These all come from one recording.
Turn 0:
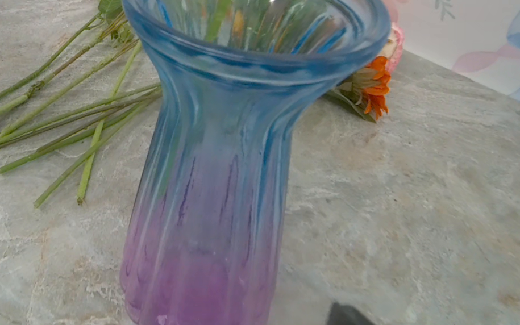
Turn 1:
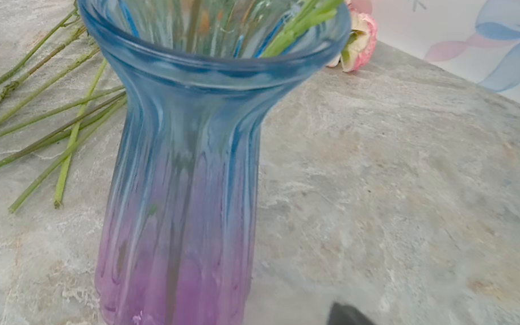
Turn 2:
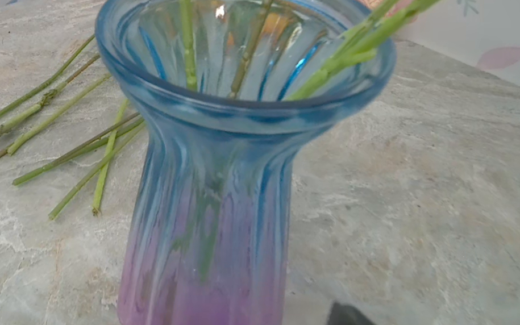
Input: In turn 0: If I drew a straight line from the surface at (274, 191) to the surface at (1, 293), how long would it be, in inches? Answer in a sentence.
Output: I get 8.6 inches.
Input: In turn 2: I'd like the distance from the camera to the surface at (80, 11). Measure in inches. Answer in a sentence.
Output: That's 22.3 inches.
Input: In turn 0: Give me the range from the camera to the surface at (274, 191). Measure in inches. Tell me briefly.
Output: Looks like 7.6 inches.
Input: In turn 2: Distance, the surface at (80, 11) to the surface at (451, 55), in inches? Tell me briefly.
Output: Looks like 22.3 inches.
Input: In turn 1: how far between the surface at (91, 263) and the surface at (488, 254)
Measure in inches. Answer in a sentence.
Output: It's about 12.8 inches.
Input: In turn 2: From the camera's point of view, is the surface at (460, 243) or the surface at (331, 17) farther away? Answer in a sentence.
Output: It's the surface at (460, 243).
